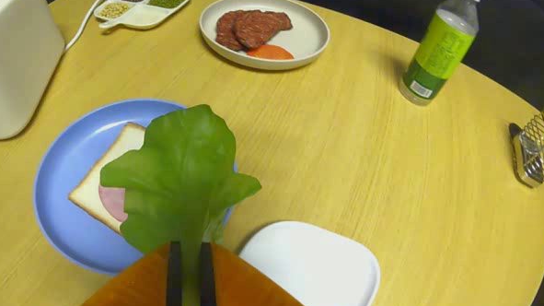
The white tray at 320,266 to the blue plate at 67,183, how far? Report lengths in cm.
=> Approximately 26.1 cm.
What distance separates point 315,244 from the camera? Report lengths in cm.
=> Approximately 26.9 cm.
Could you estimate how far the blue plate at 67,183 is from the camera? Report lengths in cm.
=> Approximately 24.9 cm.
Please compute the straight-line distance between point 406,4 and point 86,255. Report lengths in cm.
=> Approximately 68.0 cm.
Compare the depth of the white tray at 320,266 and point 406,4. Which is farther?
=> Point 406,4.
